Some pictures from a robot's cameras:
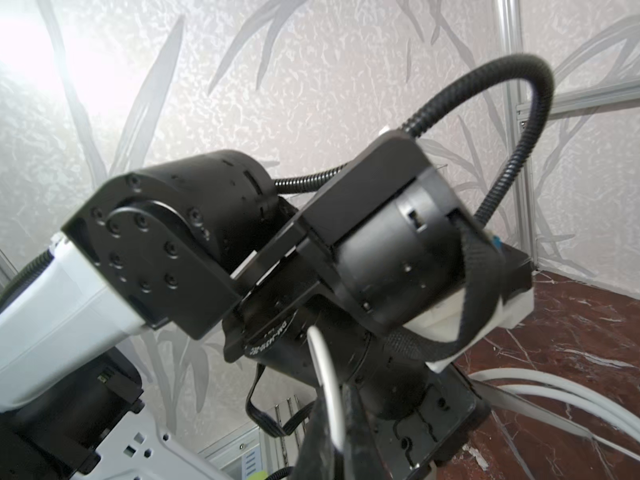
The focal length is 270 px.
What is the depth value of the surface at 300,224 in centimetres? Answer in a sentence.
From the lens, the surface at 300,224 is about 10.8 cm away.

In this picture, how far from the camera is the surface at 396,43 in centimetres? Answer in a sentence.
The camera is separated from the surface at 396,43 by 53.7 cm.

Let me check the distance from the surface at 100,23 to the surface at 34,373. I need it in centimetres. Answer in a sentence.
The surface at 34,373 lies at a distance from the surface at 100,23 of about 46.6 cm.

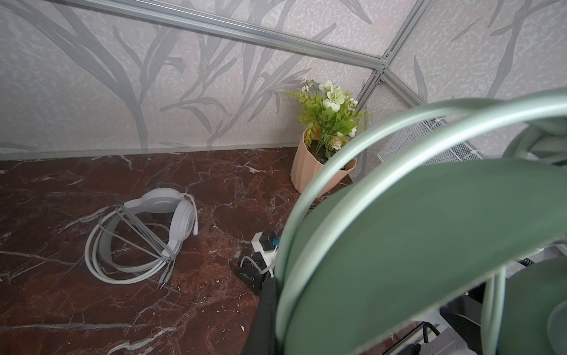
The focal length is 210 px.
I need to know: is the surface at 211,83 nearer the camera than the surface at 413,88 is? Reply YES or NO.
YES

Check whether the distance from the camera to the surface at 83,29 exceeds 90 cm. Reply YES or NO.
NO

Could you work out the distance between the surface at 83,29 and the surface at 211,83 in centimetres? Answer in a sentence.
The distance from the surface at 83,29 to the surface at 211,83 is 27.8 cm.

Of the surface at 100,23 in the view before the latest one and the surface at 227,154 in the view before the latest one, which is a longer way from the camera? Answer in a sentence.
Comparing the surface at 227,154 in the view before the latest one and the surface at 100,23 in the view before the latest one, the more distant object is the surface at 100,23 in the view before the latest one.

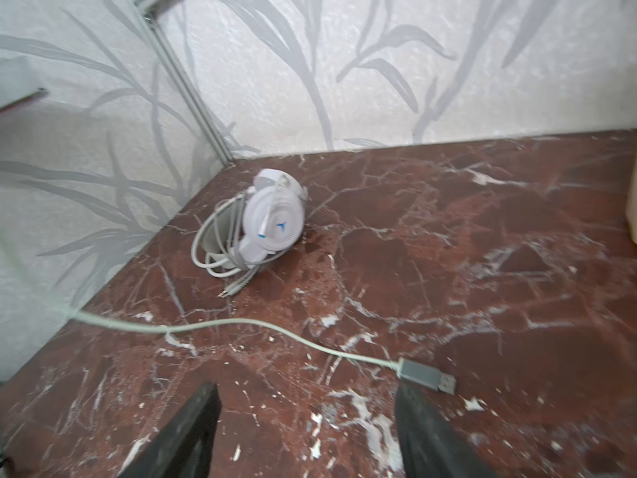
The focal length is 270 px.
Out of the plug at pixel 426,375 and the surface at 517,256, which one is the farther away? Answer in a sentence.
From the camera's viewpoint, the farther of the plug at pixel 426,375 and the surface at 517,256 is the surface at 517,256.

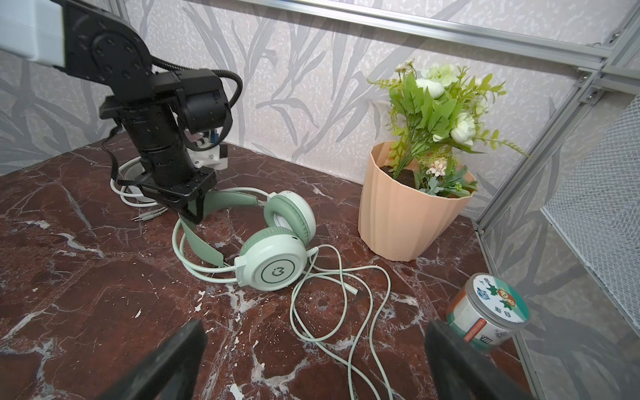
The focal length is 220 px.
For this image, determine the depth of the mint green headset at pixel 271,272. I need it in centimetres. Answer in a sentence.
The camera's distance to the mint green headset at pixel 271,272 comes out to 34.8 cm.

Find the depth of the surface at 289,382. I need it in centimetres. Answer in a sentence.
The camera sees the surface at 289,382 at a depth of 30.4 cm.

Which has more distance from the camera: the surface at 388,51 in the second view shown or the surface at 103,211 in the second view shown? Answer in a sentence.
Of the surface at 103,211 in the second view shown and the surface at 388,51 in the second view shown, the one sitting further away is the surface at 388,51 in the second view shown.

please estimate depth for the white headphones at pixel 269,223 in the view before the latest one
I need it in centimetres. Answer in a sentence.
Relative to the camera, the white headphones at pixel 269,223 in the view before the latest one sits at a depth of 38.0 cm.

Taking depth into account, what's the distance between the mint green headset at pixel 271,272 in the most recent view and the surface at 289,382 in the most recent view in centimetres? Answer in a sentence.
As the crow flies, the mint green headset at pixel 271,272 in the most recent view to the surface at 289,382 in the most recent view is 13.7 cm.

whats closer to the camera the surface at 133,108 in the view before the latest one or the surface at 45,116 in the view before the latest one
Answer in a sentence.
Out of the surface at 133,108 in the view before the latest one and the surface at 45,116 in the view before the latest one, closest to the camera is the surface at 45,116 in the view before the latest one.

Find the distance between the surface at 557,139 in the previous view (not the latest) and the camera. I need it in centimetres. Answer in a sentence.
The picture puts the surface at 557,139 in the previous view (not the latest) at a depth of 41.1 cm.

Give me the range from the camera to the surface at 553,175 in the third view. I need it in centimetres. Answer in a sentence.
The surface at 553,175 in the third view is at a depth of 37.1 cm.

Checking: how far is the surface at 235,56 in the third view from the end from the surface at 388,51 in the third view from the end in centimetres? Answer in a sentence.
Measured point to point, the surface at 235,56 in the third view from the end and the surface at 388,51 in the third view from the end are 55.7 cm apart.

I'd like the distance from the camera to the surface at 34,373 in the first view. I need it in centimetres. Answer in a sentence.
The estimated depth of the surface at 34,373 in the first view from the camera is 17.6 cm.

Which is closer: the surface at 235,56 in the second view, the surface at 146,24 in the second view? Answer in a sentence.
Of the surface at 235,56 in the second view and the surface at 146,24 in the second view, the lower depth value goes to the surface at 146,24 in the second view.

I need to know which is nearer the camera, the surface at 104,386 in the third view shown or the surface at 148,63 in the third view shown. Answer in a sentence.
Of the surface at 104,386 in the third view shown and the surface at 148,63 in the third view shown, the shallower in depth is the surface at 104,386 in the third view shown.

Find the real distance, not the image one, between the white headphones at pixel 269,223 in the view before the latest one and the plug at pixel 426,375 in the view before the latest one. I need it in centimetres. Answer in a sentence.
The white headphones at pixel 269,223 in the view before the latest one and the plug at pixel 426,375 in the view before the latest one sit about 25.3 cm from each other.

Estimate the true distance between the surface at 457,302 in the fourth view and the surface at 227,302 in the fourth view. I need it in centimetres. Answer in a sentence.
Measured point to point, the surface at 457,302 in the fourth view and the surface at 227,302 in the fourth view are 38.6 cm apart.

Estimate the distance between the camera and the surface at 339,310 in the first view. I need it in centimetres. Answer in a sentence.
The surface at 339,310 in the first view is at a depth of 13.2 cm.

